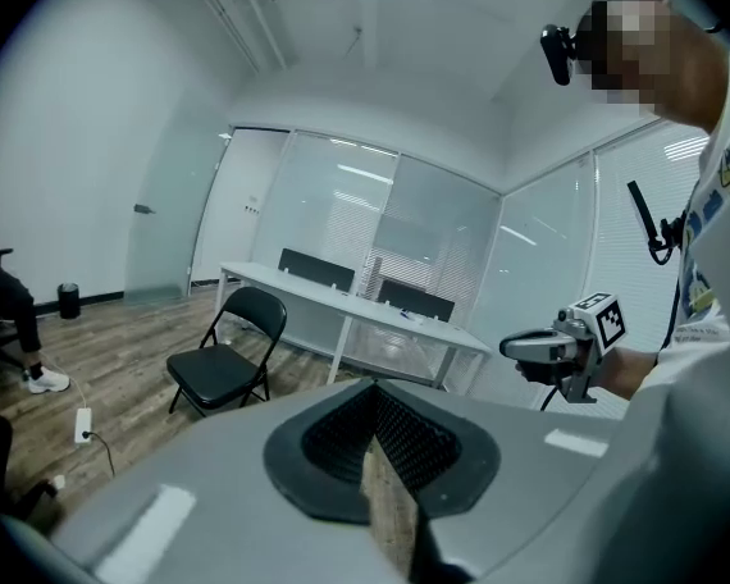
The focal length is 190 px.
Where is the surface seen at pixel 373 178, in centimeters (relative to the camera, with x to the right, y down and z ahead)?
(8.2, -120.0, 186.3)

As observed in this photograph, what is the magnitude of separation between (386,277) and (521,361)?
1.768m

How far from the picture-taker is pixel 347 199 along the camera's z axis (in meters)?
1.896

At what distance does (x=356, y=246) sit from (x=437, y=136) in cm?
162.3

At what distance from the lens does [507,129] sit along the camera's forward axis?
1.710 metres

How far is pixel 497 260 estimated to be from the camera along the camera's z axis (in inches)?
69.11

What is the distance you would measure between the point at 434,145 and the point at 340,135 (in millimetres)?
1076

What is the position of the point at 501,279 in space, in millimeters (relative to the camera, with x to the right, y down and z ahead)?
(1312, -110, 1624)

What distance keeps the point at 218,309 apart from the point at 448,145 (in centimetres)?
291.8

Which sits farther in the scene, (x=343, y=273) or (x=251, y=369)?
(x=343, y=273)

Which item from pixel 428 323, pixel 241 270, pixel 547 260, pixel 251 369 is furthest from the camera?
pixel 428 323

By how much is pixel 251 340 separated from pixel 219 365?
1.133 meters

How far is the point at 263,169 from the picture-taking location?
2943 millimetres

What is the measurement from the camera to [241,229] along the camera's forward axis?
3109 millimetres

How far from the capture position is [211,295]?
8.202 ft

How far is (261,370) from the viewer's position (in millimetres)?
843

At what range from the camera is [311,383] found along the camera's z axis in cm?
156.6

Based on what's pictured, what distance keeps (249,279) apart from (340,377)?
1204 mm

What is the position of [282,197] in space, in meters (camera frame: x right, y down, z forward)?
(-0.912, -1.025, 1.907)

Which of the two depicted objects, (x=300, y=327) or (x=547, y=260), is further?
(x=300, y=327)

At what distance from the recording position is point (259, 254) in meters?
1.978

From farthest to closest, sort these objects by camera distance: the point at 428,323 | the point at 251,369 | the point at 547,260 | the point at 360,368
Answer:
1. the point at 360,368
2. the point at 428,323
3. the point at 547,260
4. the point at 251,369
